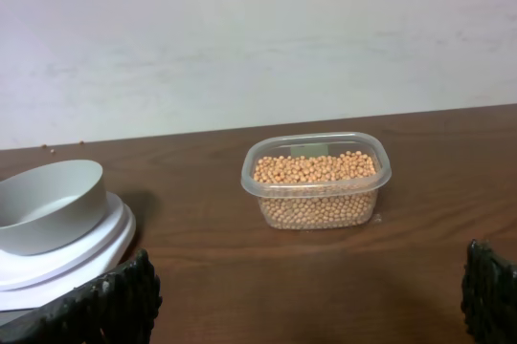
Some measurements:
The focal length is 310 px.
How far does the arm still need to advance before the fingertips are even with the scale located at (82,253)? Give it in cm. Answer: 16.5 centimetres
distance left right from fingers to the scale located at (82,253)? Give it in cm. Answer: left 21.5 centimetres
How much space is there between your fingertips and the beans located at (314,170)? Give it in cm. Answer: 26.3 centimetres
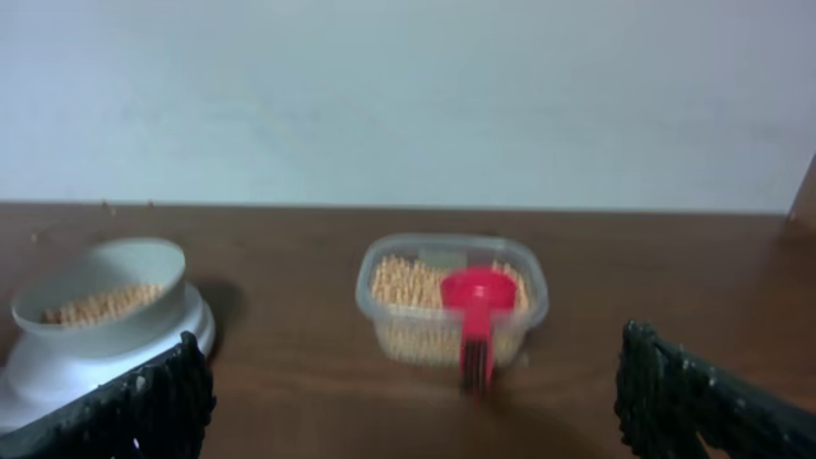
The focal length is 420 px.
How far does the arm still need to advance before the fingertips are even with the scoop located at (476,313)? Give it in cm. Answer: 18.9 centimetres
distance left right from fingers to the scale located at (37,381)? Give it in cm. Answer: left 27.4 centimetres
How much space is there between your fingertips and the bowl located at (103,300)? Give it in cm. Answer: 38.2 centimetres
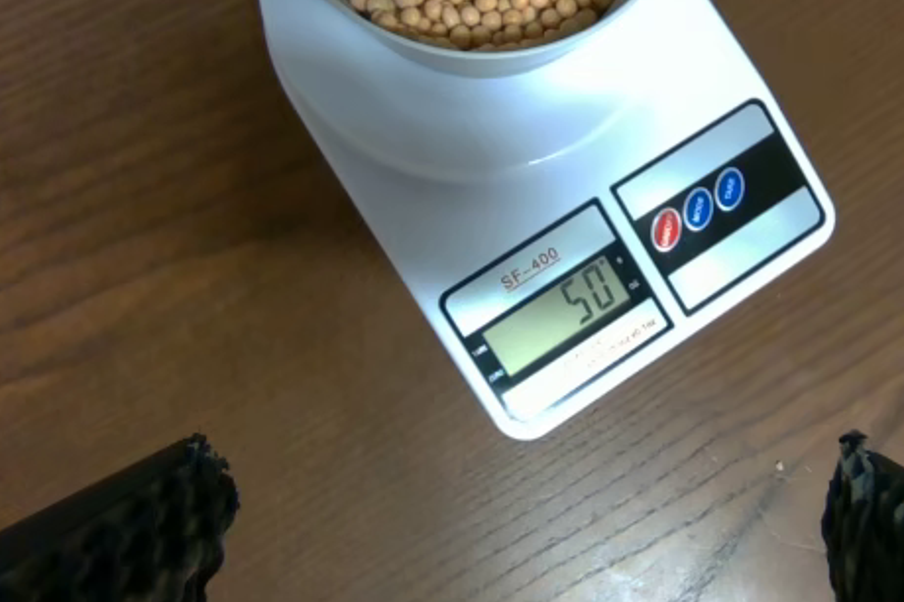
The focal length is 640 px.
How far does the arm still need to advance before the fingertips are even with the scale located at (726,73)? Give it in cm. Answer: 17.3 centimetres
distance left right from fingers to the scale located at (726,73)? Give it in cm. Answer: right 7.2 centimetres
